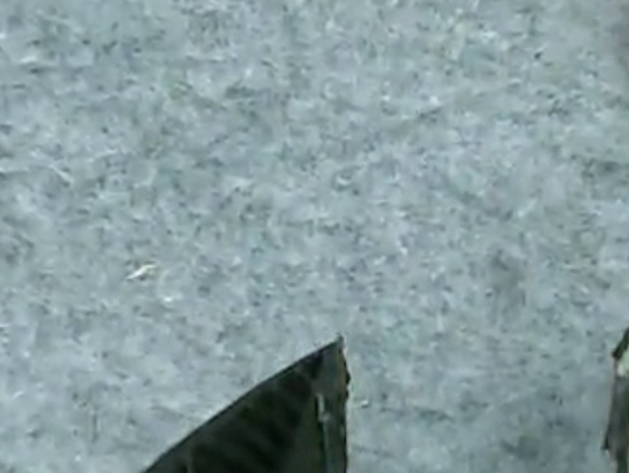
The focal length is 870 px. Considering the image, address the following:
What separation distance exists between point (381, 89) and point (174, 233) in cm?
4.0

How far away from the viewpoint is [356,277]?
0.139 metres

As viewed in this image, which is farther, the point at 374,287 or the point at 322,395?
the point at 374,287

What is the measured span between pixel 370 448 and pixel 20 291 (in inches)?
2.49

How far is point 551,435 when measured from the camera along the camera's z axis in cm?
14.1

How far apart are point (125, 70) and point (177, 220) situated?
24 millimetres

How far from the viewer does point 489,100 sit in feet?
0.427

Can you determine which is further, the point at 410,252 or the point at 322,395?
the point at 410,252

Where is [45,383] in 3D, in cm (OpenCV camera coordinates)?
(-4.5, 2.5, 15.0)

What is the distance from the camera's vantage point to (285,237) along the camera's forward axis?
13.9 cm

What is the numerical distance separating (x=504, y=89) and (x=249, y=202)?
43mm

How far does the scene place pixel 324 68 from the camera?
0.434ft

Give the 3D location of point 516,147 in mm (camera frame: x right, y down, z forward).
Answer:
(31, -14, 131)

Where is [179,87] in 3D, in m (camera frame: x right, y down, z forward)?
(-0.021, -0.023, 0.136)

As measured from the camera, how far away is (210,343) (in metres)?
0.145

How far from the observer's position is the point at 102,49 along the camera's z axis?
0.136 metres

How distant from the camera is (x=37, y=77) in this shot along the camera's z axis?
0.138 m

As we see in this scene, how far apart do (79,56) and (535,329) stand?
0.083 m

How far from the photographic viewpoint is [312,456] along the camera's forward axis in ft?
0.367
